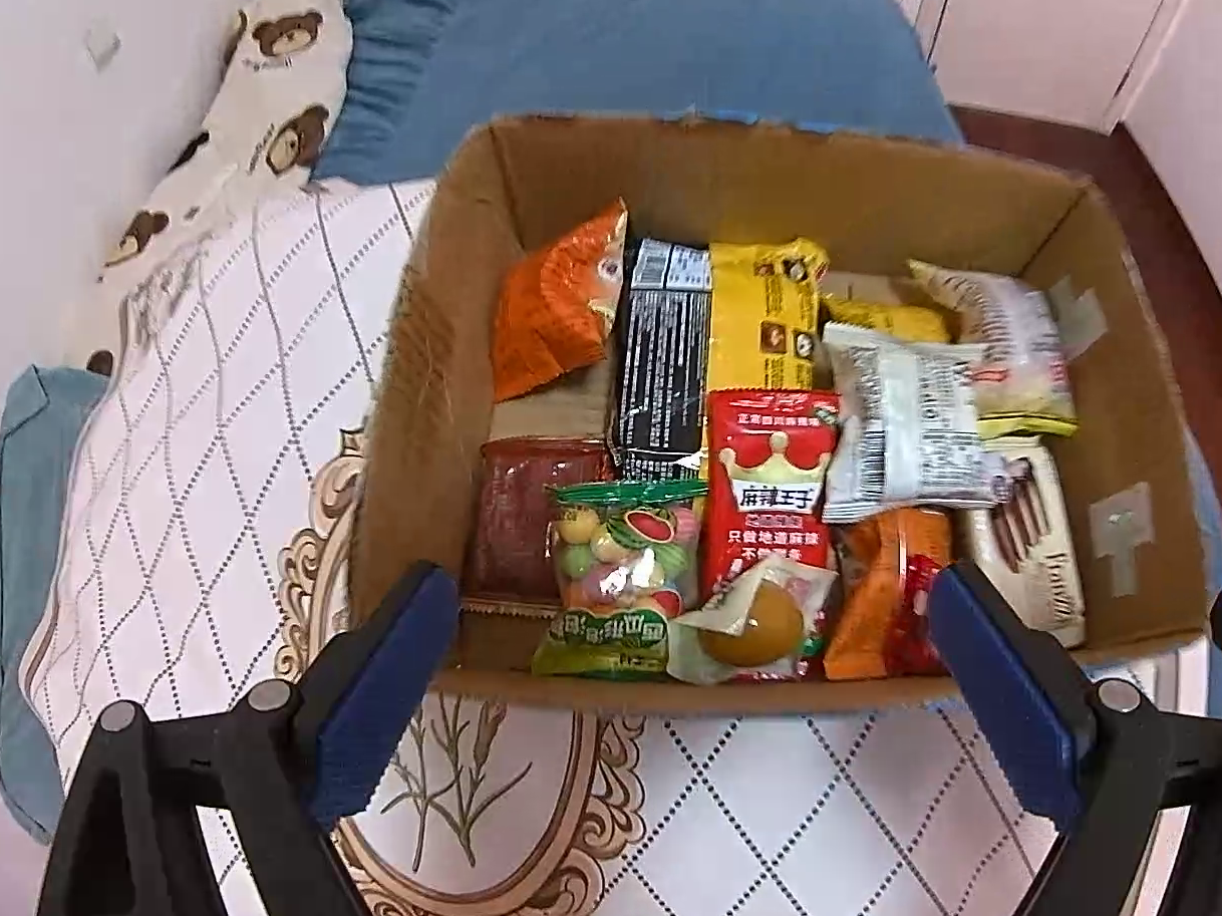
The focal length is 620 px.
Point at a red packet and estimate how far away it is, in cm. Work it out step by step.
Location: (772, 443)
Edge pixels: (709, 492), (820, 496)
Apparent span = √((820 − 709)² + (496 − 492)²) = 111 px
Physical span ≈ 4.7 cm
Depth = focal length × physical span ÷ apparent span = 620 × 4.7 ÷ 111 = 26.3 cm
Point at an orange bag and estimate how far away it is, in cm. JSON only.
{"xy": [560, 294], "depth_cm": 26.8}
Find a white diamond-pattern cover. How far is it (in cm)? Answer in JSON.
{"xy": [543, 860], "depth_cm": 21.9}
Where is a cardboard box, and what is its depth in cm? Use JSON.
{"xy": [877, 204], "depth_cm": 30.2}
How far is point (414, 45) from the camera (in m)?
1.017
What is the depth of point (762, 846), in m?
0.224
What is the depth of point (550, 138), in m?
0.268
